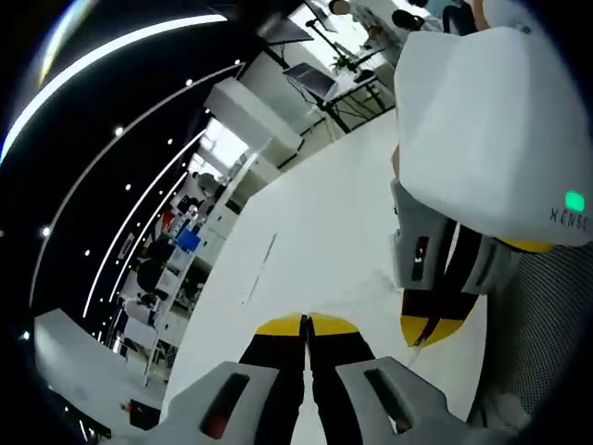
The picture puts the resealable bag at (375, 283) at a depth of 29.7 cm.
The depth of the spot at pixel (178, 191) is 600.1 cm.
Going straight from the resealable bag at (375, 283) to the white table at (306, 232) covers 28.9 cm.
